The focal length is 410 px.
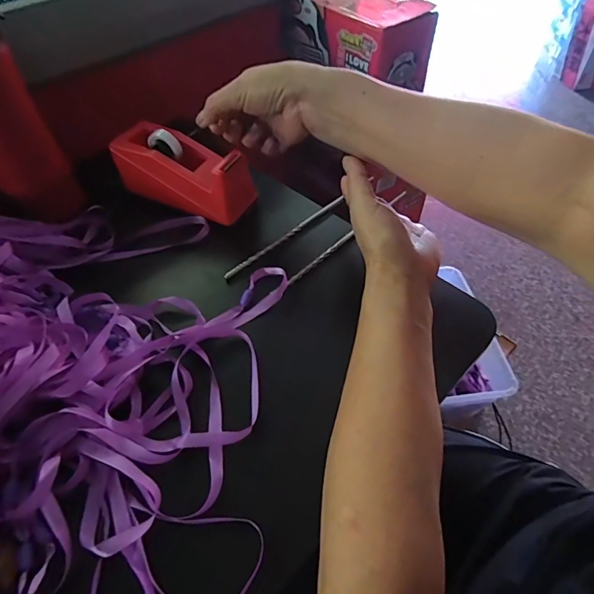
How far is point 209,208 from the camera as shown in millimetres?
440

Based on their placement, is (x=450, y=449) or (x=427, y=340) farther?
(x=450, y=449)

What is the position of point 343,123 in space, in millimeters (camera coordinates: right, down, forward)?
(40, -147, 349)

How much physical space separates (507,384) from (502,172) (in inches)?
21.03

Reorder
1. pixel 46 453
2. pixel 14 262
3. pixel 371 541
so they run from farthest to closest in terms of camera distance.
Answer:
pixel 14 262
pixel 46 453
pixel 371 541

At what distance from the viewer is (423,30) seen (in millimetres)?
533

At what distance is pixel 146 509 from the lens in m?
0.272

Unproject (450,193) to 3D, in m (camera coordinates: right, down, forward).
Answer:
(0.122, -0.083, 0.330)

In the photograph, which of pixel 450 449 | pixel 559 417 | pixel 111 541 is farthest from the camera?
pixel 559 417

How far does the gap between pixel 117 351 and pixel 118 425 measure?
71 millimetres

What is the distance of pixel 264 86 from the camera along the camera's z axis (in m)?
0.355

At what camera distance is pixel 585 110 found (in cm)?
220.8

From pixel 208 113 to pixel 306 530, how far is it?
353mm

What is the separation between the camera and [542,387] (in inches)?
45.71

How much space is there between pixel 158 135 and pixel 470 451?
521mm

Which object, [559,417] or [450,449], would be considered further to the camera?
[559,417]

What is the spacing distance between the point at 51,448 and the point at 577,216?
15.45 inches

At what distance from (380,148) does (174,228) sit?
239 millimetres

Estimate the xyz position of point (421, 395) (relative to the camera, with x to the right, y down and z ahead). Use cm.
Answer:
(8.3, 6.5, 27.5)

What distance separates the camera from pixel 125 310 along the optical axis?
37.4 centimetres

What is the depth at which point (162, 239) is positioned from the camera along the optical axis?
0.456m

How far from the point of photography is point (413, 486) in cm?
23.2
